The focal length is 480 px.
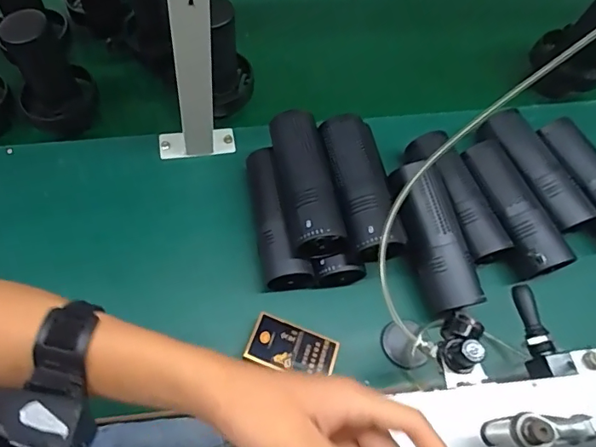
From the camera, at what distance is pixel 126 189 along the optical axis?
56.6cm

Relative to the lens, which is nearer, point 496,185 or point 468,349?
point 468,349

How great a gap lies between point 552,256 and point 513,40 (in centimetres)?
40.8

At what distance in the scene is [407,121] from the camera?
682 millimetres

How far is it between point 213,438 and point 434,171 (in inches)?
15.16

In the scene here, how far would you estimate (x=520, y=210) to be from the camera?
0.594 metres

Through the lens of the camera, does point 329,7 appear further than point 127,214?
Yes

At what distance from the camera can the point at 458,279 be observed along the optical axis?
53.5 cm

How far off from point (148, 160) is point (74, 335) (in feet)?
1.135

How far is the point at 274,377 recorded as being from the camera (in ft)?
0.955

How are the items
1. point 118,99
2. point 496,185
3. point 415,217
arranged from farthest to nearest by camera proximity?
point 118,99 → point 496,185 → point 415,217

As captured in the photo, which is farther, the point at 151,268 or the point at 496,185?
the point at 496,185

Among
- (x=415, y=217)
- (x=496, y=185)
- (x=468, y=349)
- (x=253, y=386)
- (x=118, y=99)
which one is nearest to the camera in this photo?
(x=253, y=386)

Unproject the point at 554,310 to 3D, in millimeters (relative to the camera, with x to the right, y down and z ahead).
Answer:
(273, 93, 587)

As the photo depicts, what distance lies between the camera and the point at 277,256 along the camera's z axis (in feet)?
1.701

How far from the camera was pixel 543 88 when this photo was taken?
749 millimetres

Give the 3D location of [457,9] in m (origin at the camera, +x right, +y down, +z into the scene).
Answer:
(0.239, -0.332, 0.776)

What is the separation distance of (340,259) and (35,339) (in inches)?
12.50

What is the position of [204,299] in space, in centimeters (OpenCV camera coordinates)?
(-11.2, 8.8, 55.6)

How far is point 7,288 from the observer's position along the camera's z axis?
0.313m

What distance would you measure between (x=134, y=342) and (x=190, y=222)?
0.898 ft

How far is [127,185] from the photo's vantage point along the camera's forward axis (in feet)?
1.869

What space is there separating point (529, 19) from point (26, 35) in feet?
2.397
